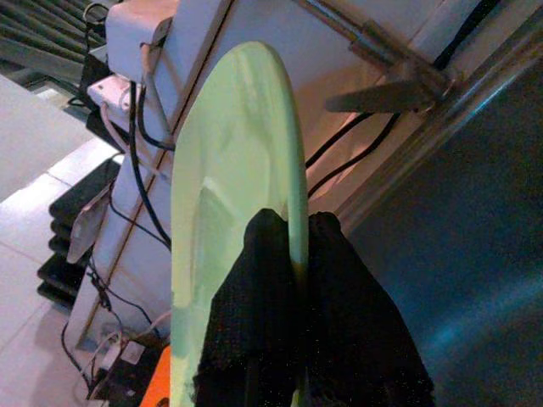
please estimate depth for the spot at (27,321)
~80.1 cm
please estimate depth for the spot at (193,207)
~23.3 cm
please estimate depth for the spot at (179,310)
~24.0 cm
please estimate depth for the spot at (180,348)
~23.1 cm
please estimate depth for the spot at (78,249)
~49.5 cm
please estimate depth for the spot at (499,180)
~25.6 cm
